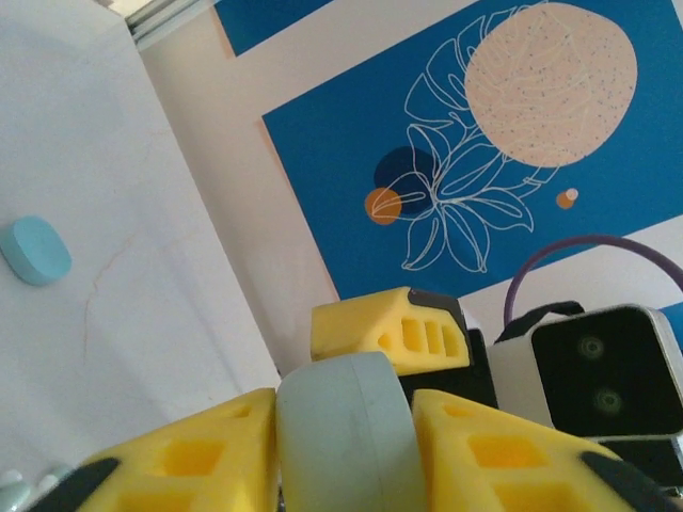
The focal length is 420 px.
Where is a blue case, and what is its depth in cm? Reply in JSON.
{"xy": [35, 248], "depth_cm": 35.4}
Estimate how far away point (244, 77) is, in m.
0.724
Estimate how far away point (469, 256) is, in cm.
68.2
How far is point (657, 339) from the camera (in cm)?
13.3
